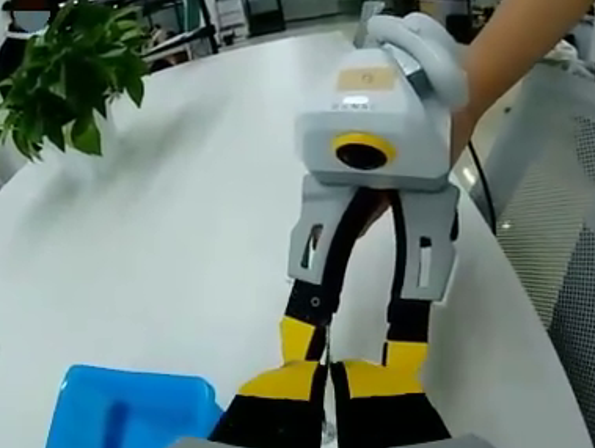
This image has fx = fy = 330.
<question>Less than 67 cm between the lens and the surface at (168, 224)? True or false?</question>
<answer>true</answer>
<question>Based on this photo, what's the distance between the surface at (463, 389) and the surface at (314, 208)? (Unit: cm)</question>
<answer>14.9 cm</answer>
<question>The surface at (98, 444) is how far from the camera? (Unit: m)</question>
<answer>0.170 m</answer>
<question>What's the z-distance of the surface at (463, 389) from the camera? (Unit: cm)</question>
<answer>17.4 cm</answer>
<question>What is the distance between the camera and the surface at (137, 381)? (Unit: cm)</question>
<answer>17.3 cm</answer>
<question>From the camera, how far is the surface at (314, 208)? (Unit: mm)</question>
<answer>174 mm</answer>
